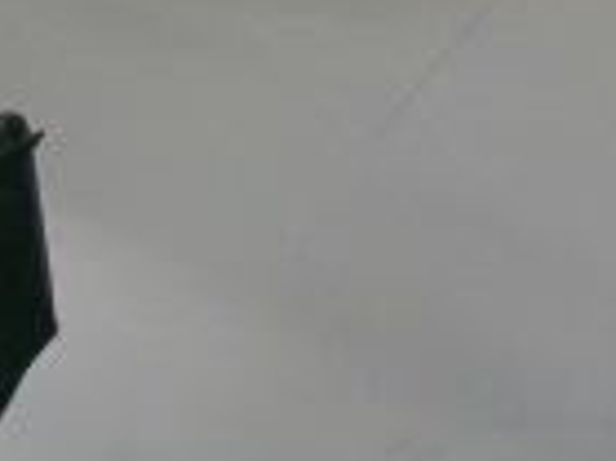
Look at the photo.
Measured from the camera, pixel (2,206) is 8 centimeters away.
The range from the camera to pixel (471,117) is 20 centimeters.
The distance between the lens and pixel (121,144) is 21 centimeters.
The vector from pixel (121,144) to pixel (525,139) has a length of 8 centimeters.
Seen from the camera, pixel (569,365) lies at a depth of 15 centimeters.
